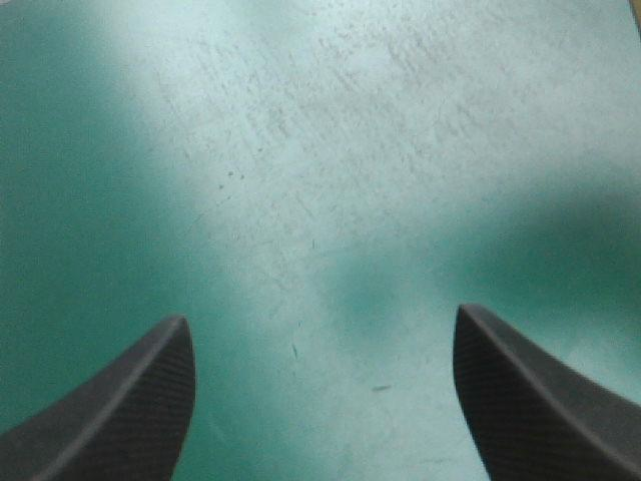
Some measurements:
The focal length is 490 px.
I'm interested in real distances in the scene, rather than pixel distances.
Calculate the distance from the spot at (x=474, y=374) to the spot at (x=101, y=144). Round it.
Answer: 38 centimetres
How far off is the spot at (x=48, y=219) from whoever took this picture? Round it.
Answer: 36 centimetres
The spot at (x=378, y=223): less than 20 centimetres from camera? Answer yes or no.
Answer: no
